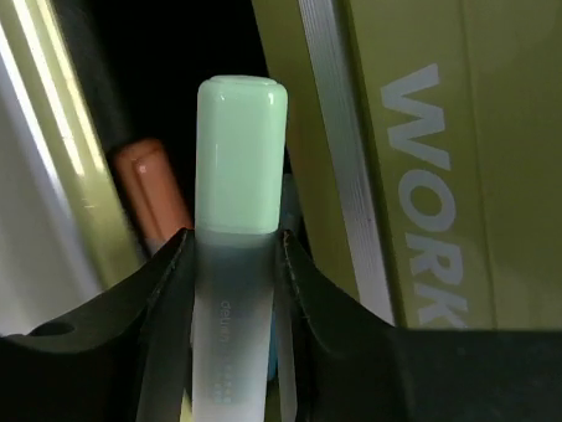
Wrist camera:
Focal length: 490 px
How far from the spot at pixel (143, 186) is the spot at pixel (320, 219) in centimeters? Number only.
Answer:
7.6
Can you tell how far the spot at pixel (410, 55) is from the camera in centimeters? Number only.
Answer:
11.2
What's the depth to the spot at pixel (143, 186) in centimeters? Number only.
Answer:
20.3
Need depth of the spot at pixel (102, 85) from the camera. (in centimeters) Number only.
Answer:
20.5
